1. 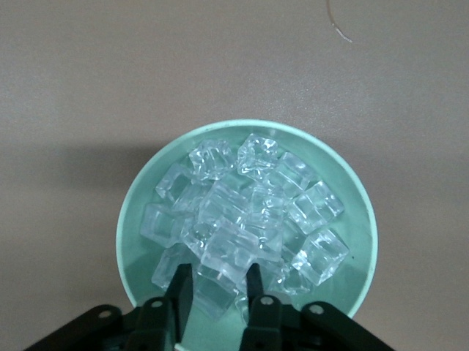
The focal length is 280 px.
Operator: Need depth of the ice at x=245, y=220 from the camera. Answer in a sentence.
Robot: From the viewpoint of this photo, the ice at x=245, y=220 is 6.5 inches away.
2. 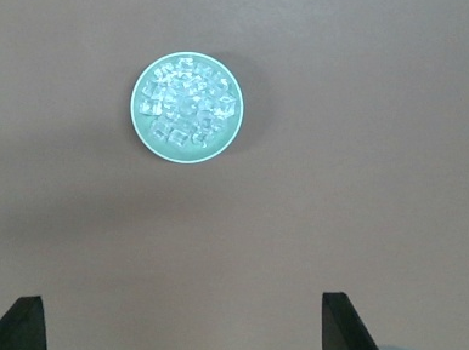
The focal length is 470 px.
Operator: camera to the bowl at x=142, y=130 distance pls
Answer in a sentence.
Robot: The estimated depth of the bowl at x=142, y=130 from the camera is 22.5 inches.
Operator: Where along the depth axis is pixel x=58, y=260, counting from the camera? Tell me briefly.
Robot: The distance between the lens and pixel x=58, y=260 is 25.7 inches.
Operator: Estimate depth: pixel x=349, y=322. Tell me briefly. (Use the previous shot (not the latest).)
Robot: By my estimate, pixel x=349, y=322 is 4.0 inches from the camera.
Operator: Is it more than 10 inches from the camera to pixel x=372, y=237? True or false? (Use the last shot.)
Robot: True
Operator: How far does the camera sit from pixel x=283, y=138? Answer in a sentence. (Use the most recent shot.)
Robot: Relative to the camera, pixel x=283, y=138 sits at a depth of 24.7 inches.
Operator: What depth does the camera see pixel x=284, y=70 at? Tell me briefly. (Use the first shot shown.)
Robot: The distance from the camera to pixel x=284, y=70 is 7.3 inches.
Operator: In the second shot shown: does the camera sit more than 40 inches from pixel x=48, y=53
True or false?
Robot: False
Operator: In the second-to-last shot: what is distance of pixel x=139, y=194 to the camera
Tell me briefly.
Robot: The distance from the camera to pixel x=139, y=194 is 5.8 inches.
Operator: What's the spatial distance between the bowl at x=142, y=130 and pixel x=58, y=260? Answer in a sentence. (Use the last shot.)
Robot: Going straight from the bowl at x=142, y=130 to pixel x=58, y=260 covers 9.2 inches.
